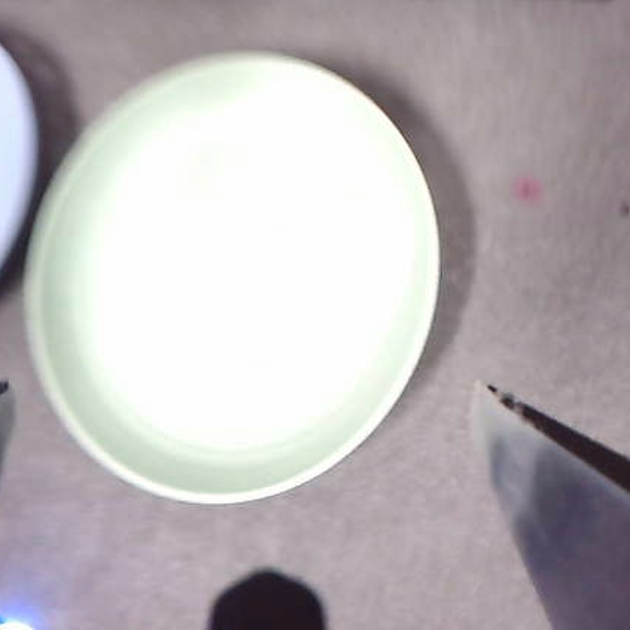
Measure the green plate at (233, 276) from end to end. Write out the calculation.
True size: about 20.6 cm
Endpoints: (74, 436), (389, 121)
Size in the image = sqrt((389 - 74)^2 + (436 - 121)^2) = 445 px
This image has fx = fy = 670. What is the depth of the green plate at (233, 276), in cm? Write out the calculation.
Depth = focal length * true size / size in the image = 670 * 20.6 / 445 = 31.0 cm
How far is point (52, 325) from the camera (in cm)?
34.9
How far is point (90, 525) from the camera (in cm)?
33.1
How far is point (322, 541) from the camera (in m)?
0.288
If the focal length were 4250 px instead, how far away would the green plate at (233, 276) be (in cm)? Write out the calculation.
Depth = focal length * true size / size in the image = 4250 * 20.6 / 445 = 196.7 cm
